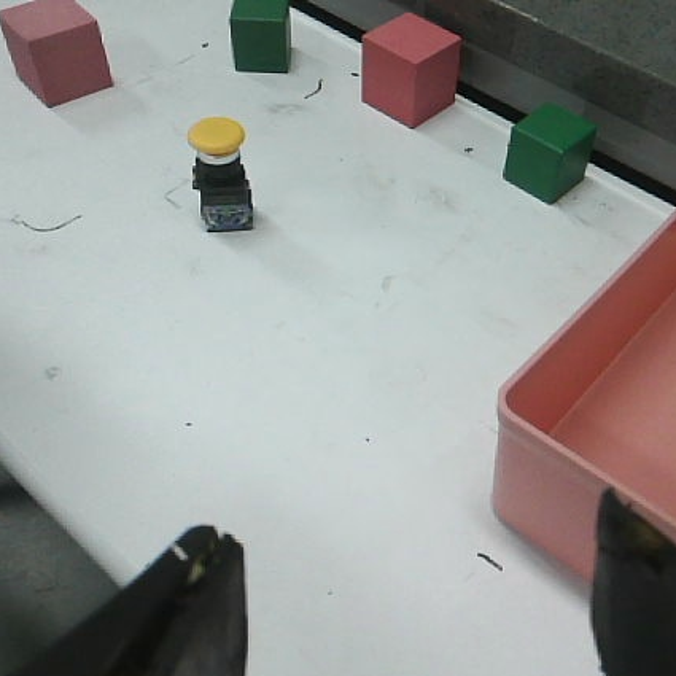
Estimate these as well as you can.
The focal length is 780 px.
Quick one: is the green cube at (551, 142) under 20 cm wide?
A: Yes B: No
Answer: A: Yes
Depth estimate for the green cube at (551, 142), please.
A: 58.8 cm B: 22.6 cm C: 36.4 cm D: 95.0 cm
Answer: A: 58.8 cm
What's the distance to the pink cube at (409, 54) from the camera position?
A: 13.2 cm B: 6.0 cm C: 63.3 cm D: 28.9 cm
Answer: C: 63.3 cm
